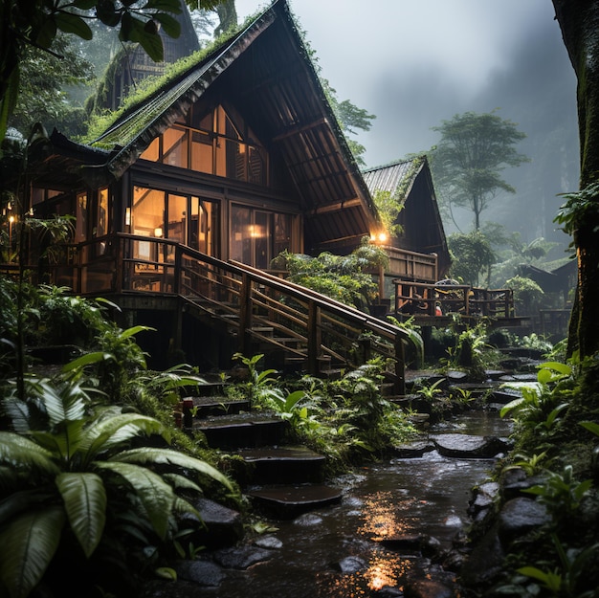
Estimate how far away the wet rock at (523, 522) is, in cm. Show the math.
Endpoints: (498, 530), (546, 508)
Real size ≈ 29.8 cm
Apparent size = sqrt((546 - 498)^2 + (530 - 508)^2) = 53 px
Focal length ≈ 510 px
Distance from the camera = focal length * real size / apparent size = 510 * 29.8 / 53 = 286.8 cm
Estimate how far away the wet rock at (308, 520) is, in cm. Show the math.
Endpoints: (294, 521), (322, 520)
Real size ≈ 23.1 cm
Apparent size = sqrt((322 - 294)^2 + (521 - 520)^2) = 28 px
Distance from the camera = focal length * real size / apparent size = 510 * 23.1 / 28 = 420.8 cm
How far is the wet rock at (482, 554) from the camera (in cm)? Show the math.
Endpoints: (500, 539), (463, 584)
Real size ≈ 31.9 cm
Apparent size = sqrt((500 - 463)^2 + (584 - 539)^2) = 58 px
Distance from the camera = focal length * real size / apparent size = 510 * 31.9 / 58 = 280.5 cm
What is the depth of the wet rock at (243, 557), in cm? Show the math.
Endpoints: (217, 563), (271, 551)
Real size ≈ 37.8 cm
Apparent size = sqrt((271 - 217)^2 + (563 - 551)^2) = 55 px
Distance from the camera = focal length * real size / apparent size = 510 * 37.8 / 55 = 350.5 cm
